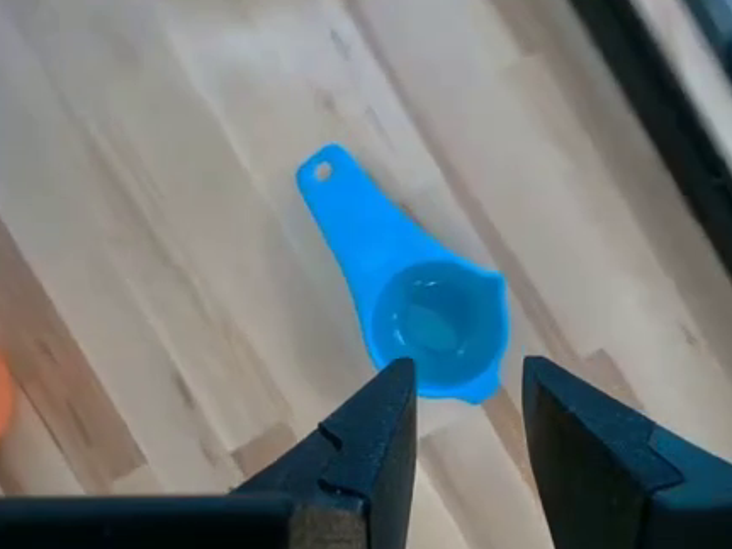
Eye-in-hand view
So is point (702, 45) further from the camera than 0.5 m, would you say?
No
Calculate the distance from point (67, 177) to point (410, 82). [m] Answer in a sentence.
The estimated distance from point (410, 82) to point (67, 177) is 0.196 m.
Which of these is closer to the viewer: point (67, 177) or point (703, 532)? Answer in a sentence.
Weighing point (67, 177) against point (703, 532) for camera distance, the nearer is point (703, 532).
Give the depth of point (410, 82) relative to the camera. [m] Answer in a sentence.
By my estimate, point (410, 82) is 0.283 m from the camera.
What depth would a depth sensor at the camera report for point (262, 118) (m)? Answer in a sentence.
Point (262, 118) is at a depth of 0.299 m.
What's the distance to point (165, 174) from the camera position (m)? Answer in a sentence.
Measured from the camera, point (165, 174) is 0.311 m away.
What depth does the camera see point (277, 158) at (m)? Answer in a sentence.
The camera is separated from point (277, 158) by 0.298 m.
If I drew a straight line from point (165, 174) to point (277, 158), how long would it be (m)? Answer in a sentence.
As the crow flies, point (165, 174) to point (277, 158) is 0.063 m.
